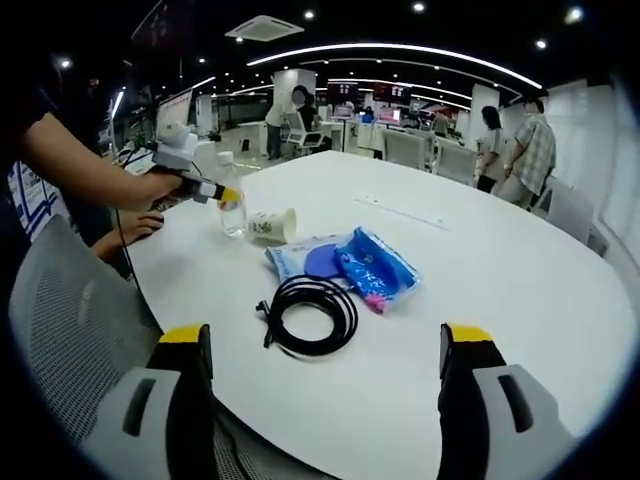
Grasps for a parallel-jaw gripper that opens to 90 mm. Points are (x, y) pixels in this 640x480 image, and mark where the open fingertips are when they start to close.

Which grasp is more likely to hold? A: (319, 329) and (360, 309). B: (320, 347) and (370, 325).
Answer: A

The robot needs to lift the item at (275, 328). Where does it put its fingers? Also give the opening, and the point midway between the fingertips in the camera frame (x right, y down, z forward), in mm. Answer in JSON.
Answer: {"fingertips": [[256, 320], [292, 321]], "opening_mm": 50, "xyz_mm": [-67, 114, 262]}

